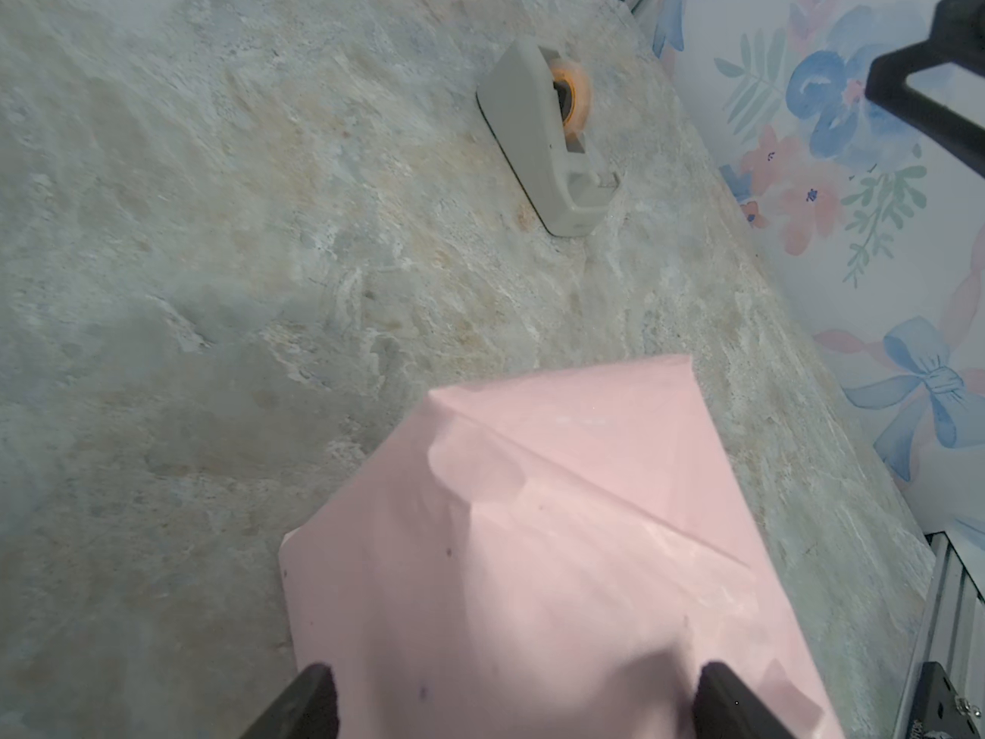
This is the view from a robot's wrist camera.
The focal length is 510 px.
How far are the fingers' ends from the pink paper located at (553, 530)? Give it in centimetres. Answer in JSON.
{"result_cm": 2.9}
